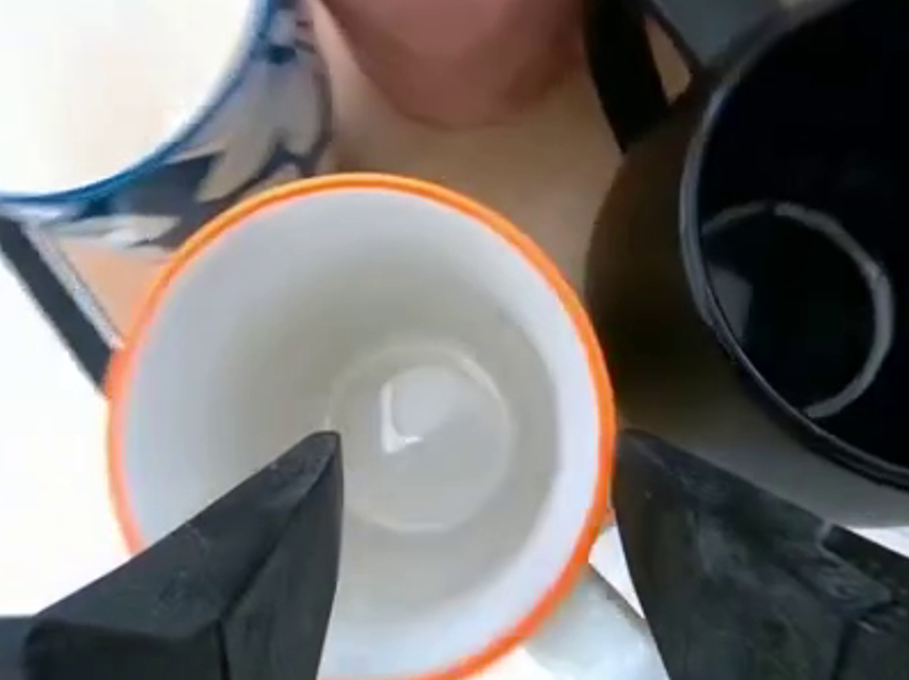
[INFO] the mug at x=362, y=314 axial distance ahead of gripper (meters): 0.051
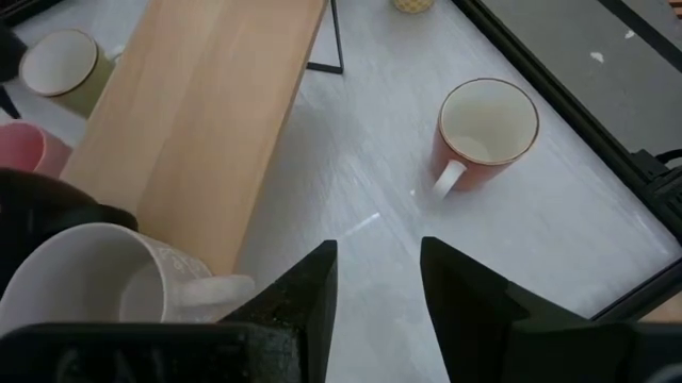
[INFO] the black mug at x=46, y=206 axial distance ahead of gripper (meters): 0.125
